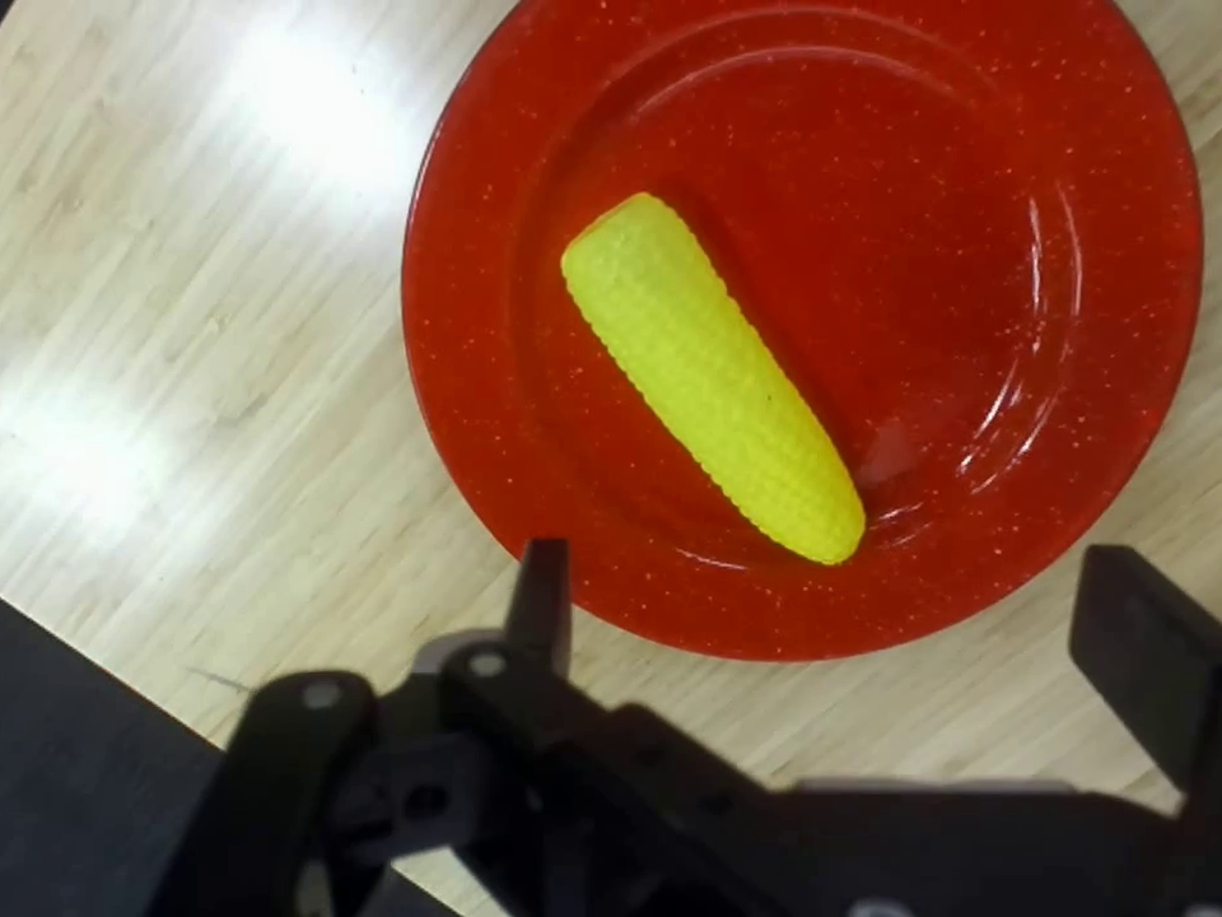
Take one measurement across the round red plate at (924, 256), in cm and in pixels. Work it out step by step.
Real span ≈ 25.7 cm
Edges: (405, 330), (1193, 330)
Span in pixels = 1193 − 405 = 788 px
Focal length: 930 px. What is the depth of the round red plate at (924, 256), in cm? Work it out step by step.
Depth = focal length × real span / span in pixels = 930 × 25.7 / 788 = 30.3 cm
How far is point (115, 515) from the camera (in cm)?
36.9
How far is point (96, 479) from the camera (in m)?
0.363
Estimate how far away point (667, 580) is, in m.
0.352
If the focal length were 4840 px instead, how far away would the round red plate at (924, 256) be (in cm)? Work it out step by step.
Depth = focal length × real span / span in pixels = 4840 × 25.7 / 788 = 157.9 cm
